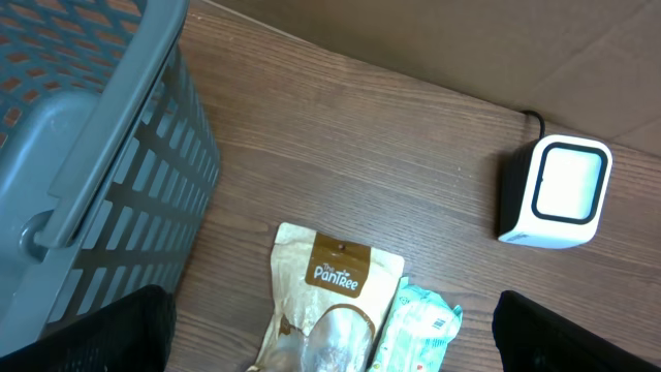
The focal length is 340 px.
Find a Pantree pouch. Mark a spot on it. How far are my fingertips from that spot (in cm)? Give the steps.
Where the fingertips would meet: at (328, 305), depth ~ 9.5 cm
Pantree pouch: at (336, 275), depth ~ 36.8 cm
Ahead = object depth - fingertip depth = 36.8 - 9.5 = 27.3 cm
Right of the fingertips ~ 0.6 cm
Down from the fingertips ~ 6.3 cm
Straight-line distance = sqrt(ahead**2 + right**2 + down**2) = sqrt(27.3**2 + 0.6**2 + 6.3**2) = 28.0 cm
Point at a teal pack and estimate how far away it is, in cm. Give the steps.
Location: (423, 323)
Edges: (386, 323), (447, 345)
Size in the image = sqrt((447 - 386)**2 + (345 - 323)**2) = 65 px
Physical size ~ 7.5 cm
Distance = focal length * physical size / size in the image = 340 * 7.5 / 65 = 39.2 cm
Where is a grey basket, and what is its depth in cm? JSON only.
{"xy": [108, 150], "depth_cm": 14.8}
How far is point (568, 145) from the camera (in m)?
0.354
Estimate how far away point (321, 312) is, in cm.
35.3
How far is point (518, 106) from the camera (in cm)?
45.5
